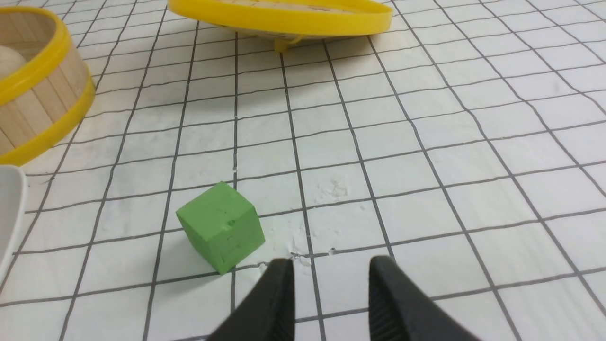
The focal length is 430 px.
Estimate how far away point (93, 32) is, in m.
0.56
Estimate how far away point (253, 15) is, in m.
0.34
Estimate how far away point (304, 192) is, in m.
0.31
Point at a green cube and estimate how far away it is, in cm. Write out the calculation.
Position in the image: (221, 228)
Edge pixels: (200, 194), (245, 257)
Span in pixels = sqrt((245 - 200)**2 + (257 - 194)**2) = 77 px
Real span ~ 4.8 cm
Depth = focal length * real span / span in pixels = 430 * 4.8 / 77 = 26.8 cm
